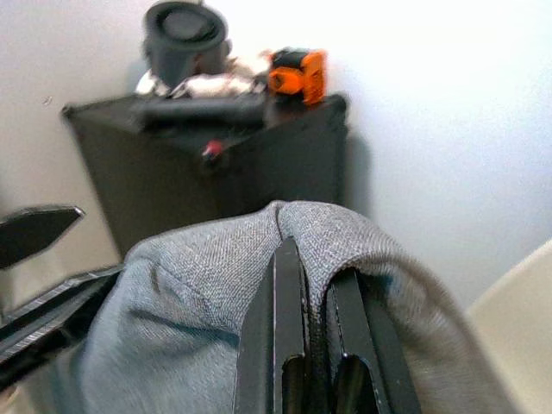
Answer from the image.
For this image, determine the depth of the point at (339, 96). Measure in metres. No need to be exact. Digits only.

0.65

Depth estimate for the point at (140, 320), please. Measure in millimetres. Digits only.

109

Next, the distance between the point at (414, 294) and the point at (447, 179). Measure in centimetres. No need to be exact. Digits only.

62

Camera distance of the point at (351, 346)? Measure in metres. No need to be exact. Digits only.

0.07

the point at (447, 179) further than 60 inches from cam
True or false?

False

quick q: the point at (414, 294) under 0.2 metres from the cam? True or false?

True

